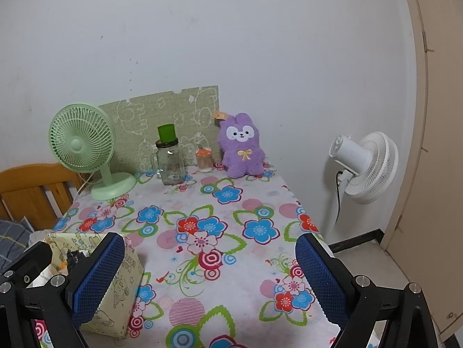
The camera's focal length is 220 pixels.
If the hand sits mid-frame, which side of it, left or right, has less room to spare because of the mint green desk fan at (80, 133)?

Left

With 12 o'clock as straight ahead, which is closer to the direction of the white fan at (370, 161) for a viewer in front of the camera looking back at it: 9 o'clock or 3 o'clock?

9 o'clock

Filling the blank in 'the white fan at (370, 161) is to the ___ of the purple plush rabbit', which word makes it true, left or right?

Right

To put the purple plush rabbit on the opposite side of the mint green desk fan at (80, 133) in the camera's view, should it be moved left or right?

Left

